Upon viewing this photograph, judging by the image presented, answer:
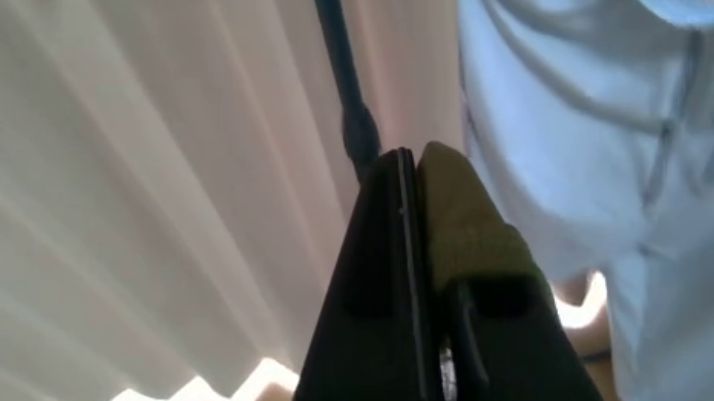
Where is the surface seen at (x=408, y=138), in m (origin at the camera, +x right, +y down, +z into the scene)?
(0.078, -0.094, 0.756)

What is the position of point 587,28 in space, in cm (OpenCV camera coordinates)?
(21.6, -16.2, 45.5)

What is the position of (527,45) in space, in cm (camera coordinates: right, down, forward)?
(18.3, -16.7, 52.6)

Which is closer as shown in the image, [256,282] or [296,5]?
[296,5]

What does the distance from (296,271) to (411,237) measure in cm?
88.1

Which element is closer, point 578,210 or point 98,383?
point 578,210

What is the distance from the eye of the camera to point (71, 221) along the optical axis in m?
0.76

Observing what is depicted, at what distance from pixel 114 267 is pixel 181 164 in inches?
11.56

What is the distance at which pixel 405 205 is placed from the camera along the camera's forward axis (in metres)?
0.11

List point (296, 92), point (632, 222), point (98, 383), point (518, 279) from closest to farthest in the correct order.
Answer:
point (518, 279) → point (632, 222) → point (296, 92) → point (98, 383)

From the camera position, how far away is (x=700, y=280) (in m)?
0.53

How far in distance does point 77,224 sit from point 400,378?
815 mm

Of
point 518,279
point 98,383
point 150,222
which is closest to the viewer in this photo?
point 518,279

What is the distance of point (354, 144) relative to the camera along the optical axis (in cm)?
46.9

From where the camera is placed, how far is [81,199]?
74.8 cm

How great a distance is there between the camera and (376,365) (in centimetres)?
7.8

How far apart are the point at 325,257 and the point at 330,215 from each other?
0.545ft

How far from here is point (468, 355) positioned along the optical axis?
0.08 metres

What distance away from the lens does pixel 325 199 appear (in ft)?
2.63

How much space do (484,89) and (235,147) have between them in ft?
1.16

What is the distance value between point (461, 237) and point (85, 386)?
131.1cm

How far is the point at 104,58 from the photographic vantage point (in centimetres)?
56.1

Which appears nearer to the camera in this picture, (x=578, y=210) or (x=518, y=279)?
(x=518, y=279)
